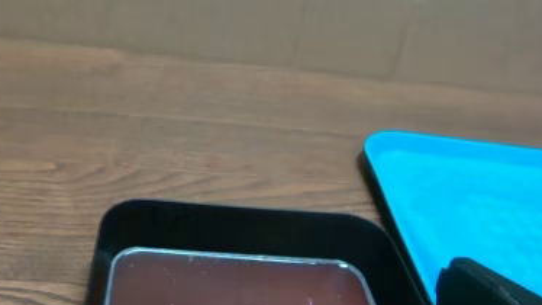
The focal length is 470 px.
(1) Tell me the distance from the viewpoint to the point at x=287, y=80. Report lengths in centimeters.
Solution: 60.3
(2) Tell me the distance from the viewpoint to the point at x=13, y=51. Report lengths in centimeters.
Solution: 51.8
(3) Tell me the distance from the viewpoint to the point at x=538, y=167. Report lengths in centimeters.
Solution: 52.9
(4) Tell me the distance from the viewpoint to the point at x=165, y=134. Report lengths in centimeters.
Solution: 44.4
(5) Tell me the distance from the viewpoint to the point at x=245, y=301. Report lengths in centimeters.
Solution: 30.3
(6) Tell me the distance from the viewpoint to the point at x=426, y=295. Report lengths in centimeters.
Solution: 30.6
